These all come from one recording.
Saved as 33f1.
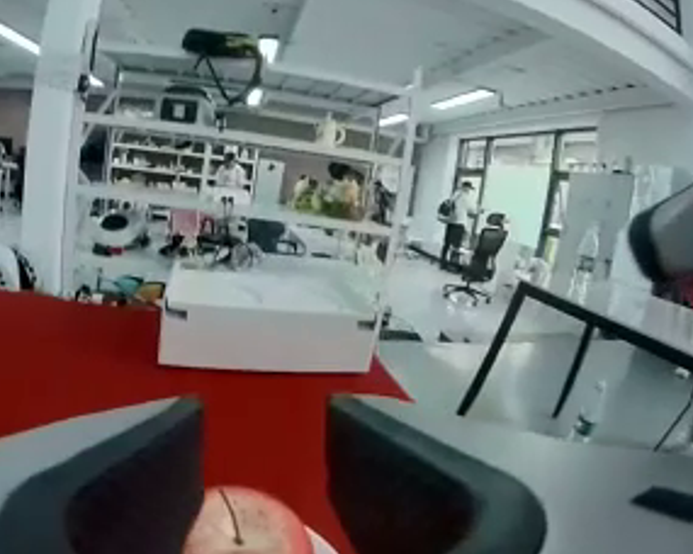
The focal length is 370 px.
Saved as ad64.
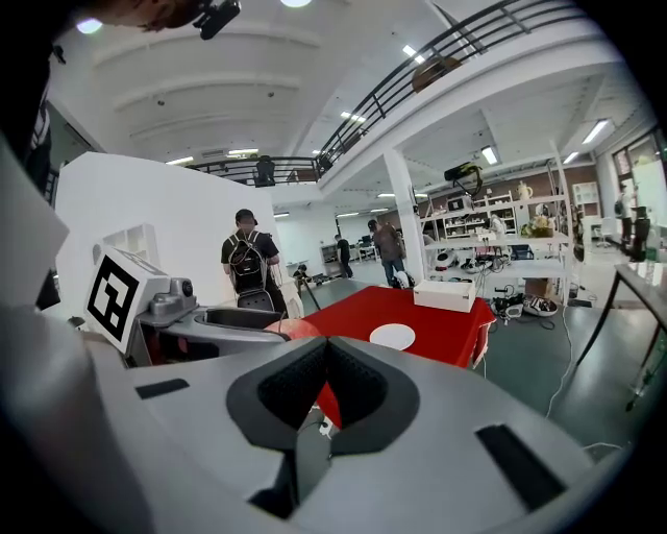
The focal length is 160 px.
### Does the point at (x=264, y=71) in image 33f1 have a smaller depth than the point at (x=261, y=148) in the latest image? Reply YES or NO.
YES

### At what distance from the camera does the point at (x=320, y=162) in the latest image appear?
4117 millimeters

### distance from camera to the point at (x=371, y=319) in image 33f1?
440 millimeters

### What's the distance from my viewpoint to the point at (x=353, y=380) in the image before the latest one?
444 millimeters

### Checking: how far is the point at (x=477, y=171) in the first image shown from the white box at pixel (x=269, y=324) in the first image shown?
6141 millimeters

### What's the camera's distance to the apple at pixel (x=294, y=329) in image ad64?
151 millimeters

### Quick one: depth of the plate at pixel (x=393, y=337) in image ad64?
503 millimeters

